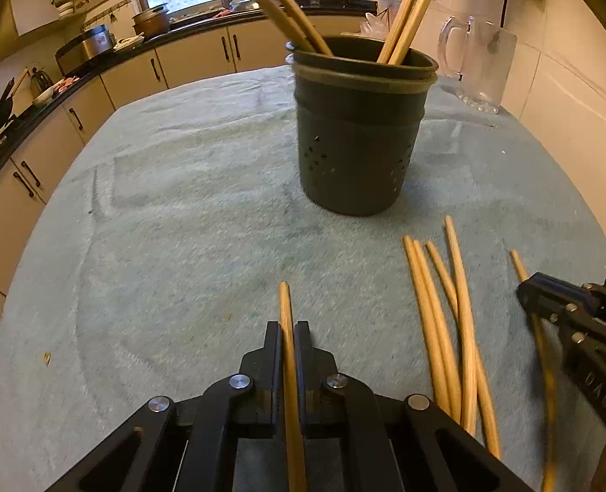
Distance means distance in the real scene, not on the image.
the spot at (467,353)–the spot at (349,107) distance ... 13.2 cm
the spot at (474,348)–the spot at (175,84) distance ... 148.9 cm
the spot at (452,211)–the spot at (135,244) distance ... 23.2 cm
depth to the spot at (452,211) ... 17.1 cm
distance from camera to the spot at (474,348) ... 10.5 cm
